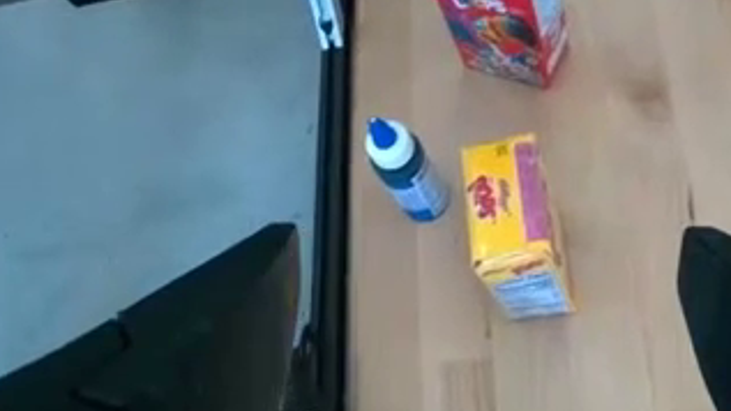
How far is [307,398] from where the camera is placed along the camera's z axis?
479 millimetres

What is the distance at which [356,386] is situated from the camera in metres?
0.507

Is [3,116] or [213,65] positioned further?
[3,116]

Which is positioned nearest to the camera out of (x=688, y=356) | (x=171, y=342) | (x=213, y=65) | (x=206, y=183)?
(x=171, y=342)

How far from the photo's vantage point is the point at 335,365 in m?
0.511

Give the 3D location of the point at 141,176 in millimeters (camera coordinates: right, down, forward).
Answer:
(-500, -69, 1738)

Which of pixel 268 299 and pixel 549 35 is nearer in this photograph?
pixel 268 299

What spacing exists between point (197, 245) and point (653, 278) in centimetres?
126.6

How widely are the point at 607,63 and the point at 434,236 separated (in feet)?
0.589

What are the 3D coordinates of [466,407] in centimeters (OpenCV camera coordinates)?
(6.4, 12.4, 47.7)

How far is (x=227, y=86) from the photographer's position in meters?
1.766

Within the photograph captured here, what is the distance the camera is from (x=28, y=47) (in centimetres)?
204.6

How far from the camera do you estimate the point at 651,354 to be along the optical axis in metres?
0.449

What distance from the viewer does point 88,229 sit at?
172.5 cm

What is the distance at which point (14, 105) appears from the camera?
1.968 metres

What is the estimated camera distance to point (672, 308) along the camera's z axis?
45.5cm

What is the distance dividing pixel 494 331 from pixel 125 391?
17.35 inches

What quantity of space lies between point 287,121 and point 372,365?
121.0 cm

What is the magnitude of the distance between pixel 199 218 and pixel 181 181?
0.112 metres

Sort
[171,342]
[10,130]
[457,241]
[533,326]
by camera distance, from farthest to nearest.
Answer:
[10,130], [457,241], [533,326], [171,342]

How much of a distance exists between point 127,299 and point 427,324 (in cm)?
123.7

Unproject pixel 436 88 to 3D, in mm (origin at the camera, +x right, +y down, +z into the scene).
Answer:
(56, -90, 573)

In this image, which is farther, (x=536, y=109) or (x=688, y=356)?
(x=536, y=109)
